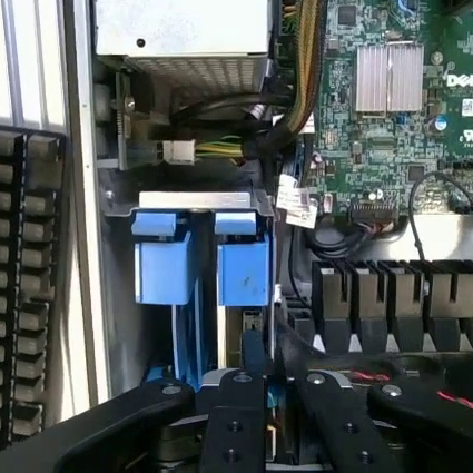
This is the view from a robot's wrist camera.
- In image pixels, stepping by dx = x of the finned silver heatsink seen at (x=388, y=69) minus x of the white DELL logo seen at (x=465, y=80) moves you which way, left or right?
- Left.
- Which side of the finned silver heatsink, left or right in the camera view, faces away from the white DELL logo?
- Left.
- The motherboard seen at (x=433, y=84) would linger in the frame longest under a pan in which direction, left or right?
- Right.
